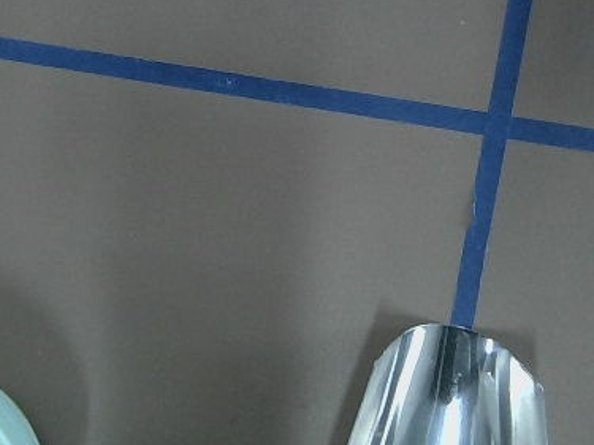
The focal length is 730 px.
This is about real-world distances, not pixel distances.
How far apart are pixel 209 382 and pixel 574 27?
0.733ft

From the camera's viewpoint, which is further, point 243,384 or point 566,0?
point 243,384

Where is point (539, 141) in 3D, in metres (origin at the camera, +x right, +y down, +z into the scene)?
(0.104, -0.035, 0.313)

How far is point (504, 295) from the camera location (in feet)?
1.060

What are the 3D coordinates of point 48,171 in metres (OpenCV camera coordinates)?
(-0.114, -0.023, 0.334)

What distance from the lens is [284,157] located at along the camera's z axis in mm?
324

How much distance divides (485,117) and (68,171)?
0.188 m

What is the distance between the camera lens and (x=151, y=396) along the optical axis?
343 millimetres

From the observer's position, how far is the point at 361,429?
12.52 inches

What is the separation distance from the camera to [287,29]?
316 mm

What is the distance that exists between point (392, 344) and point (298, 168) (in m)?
0.086

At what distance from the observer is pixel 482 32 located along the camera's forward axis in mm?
309

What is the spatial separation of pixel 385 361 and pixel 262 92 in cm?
12.9

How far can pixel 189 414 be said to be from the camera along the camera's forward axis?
343 mm

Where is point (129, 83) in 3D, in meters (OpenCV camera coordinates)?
(-0.076, -0.063, 0.325)

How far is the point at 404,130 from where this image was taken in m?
0.318

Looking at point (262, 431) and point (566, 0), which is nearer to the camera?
point (566, 0)

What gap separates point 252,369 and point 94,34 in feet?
0.550

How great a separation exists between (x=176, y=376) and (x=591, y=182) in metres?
0.203

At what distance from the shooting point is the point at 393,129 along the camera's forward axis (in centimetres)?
31.8
